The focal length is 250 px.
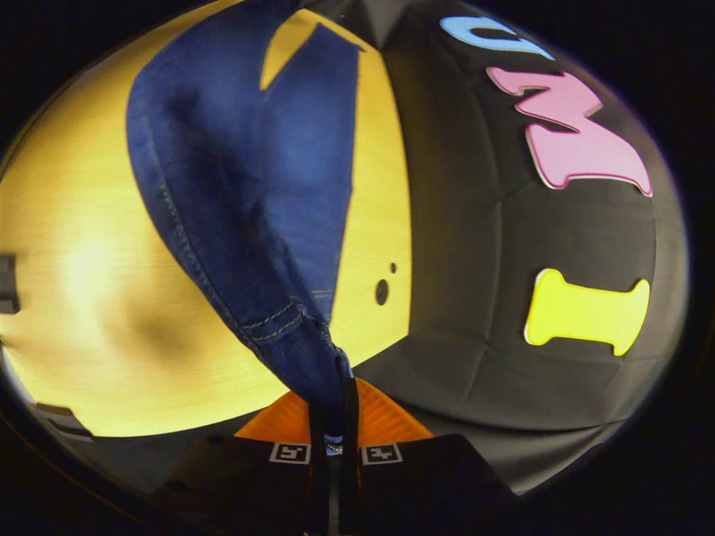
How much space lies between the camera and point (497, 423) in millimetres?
354

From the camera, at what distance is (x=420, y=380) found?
50.8 centimetres

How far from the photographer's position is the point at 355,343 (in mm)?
409

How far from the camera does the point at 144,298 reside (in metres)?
0.15

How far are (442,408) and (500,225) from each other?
0.48 m

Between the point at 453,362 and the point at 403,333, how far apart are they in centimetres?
15.0

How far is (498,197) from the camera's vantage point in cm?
33.6

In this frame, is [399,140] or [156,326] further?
[399,140]

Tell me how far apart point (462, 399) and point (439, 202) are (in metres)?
0.48

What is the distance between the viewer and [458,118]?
338mm

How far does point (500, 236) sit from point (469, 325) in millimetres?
195

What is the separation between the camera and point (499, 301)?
1.177ft

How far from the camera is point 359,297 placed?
40.3cm

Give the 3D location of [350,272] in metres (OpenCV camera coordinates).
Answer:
(-0.011, 0.009, 0.376)

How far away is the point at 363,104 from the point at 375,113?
0.04 m

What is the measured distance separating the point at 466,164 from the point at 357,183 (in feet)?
0.68

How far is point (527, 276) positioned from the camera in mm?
316

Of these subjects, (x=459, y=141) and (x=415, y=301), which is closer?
(x=459, y=141)

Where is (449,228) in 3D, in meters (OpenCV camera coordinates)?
(0.173, -0.083, 0.416)

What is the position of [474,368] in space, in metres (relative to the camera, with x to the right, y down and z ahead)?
(0.243, 0.225, 0.403)

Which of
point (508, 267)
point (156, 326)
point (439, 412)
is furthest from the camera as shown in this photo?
point (439, 412)

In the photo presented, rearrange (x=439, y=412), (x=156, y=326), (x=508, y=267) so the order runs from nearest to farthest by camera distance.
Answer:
(x=156, y=326)
(x=508, y=267)
(x=439, y=412)

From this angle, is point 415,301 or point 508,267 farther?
point 415,301
